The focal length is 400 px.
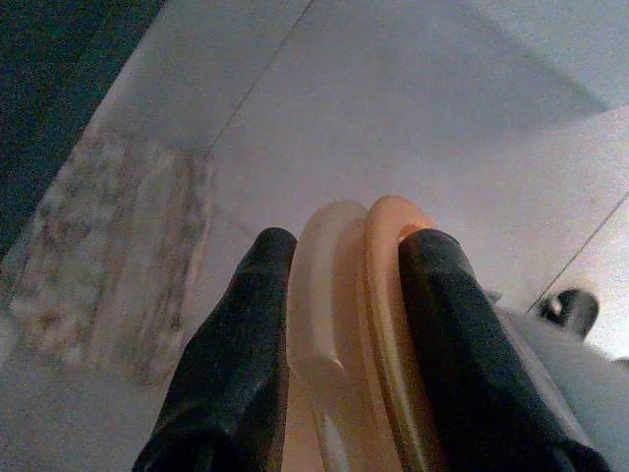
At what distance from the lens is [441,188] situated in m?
0.62

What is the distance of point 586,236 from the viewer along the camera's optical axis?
60.0cm

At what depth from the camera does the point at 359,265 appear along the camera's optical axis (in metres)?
0.08

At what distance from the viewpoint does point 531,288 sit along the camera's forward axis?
0.61 m

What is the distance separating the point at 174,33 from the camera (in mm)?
621

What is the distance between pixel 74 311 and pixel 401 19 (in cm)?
66.5

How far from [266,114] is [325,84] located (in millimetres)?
104

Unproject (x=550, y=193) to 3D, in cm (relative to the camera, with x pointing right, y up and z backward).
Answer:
(35.3, 6.3, -60.4)

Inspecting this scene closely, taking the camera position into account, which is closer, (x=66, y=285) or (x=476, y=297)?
(x=476, y=297)

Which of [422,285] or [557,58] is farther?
[557,58]

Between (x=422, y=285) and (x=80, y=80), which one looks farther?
(x=80, y=80)

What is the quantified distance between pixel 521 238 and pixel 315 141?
1.147ft

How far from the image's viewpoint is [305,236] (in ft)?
0.28

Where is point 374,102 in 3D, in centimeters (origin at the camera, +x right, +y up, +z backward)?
(8.9, 20.6, -62.3)

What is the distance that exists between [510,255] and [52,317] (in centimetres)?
69.4

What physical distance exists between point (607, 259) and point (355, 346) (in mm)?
677

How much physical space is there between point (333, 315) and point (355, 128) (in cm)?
59.2

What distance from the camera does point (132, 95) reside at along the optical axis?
0.62 meters

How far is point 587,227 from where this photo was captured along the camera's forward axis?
59.9 cm

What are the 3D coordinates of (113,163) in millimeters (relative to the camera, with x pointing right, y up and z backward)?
(-309, 108, -604)

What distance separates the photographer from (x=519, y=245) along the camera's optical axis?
1.997 ft
